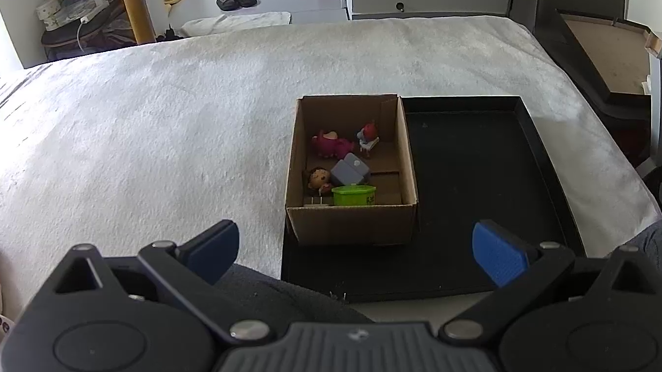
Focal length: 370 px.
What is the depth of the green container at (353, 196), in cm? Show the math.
Physical span ≈ 5.3 cm
Opposite edges: (333, 195), (375, 195)
Span in the image = 375 − 333 = 42 px
Depth = focal length × physical span ÷ span in the image = 370 × 5.3 ÷ 42 = 46.7 cm
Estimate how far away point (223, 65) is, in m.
0.820
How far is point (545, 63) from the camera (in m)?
0.787
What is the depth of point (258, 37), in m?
0.913
